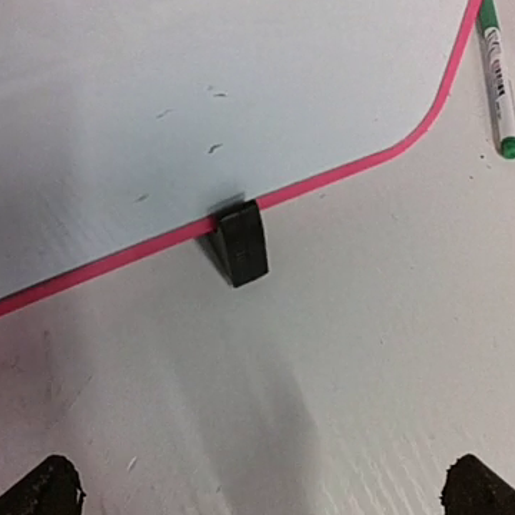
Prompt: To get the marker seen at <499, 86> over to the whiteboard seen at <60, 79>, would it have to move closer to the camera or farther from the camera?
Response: closer

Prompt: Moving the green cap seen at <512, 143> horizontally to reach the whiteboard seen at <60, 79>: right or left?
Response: left

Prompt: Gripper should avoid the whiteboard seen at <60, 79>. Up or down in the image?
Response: down

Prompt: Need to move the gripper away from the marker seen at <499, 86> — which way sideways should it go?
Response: left

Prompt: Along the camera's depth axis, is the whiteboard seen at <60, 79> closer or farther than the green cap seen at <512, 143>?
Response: closer

